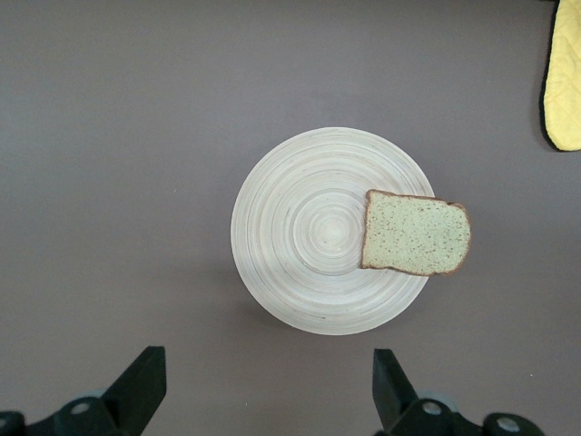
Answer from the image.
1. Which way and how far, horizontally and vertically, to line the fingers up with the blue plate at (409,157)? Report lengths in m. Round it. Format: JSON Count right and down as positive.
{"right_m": null, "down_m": null}
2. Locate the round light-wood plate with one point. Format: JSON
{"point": [310, 236]}
